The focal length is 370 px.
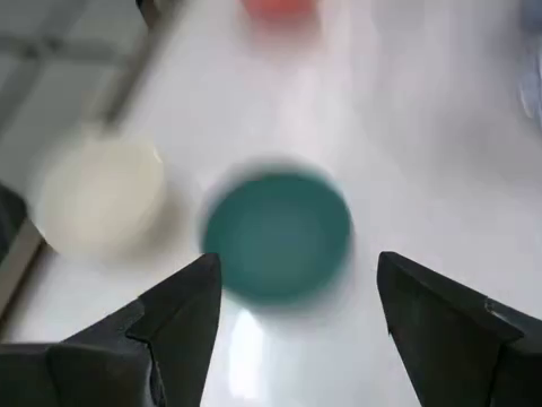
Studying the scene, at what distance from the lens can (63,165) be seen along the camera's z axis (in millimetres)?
425

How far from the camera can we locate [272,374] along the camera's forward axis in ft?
1.17

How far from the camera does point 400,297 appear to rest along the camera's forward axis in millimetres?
91

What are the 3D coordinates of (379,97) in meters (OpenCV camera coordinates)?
(0.150, -0.145, 0.505)

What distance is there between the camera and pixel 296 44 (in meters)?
0.57

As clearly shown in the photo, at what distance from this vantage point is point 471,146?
1.486 feet

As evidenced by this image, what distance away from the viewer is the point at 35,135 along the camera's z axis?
5.474ft

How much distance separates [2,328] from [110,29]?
2.00 metres

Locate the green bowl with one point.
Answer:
[276,236]

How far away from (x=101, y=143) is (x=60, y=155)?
4.7 cm

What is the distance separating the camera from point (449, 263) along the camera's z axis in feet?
1.27

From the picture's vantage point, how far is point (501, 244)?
0.39 meters

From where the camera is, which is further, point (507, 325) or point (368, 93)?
point (368, 93)

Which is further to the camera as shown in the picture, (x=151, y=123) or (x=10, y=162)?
(x=10, y=162)

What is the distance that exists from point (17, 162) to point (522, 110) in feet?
6.04

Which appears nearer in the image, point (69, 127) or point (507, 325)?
point (507, 325)

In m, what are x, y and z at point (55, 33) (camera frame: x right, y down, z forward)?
(-1.201, -0.949, 2.010)

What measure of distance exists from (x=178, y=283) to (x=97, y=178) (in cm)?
42.2
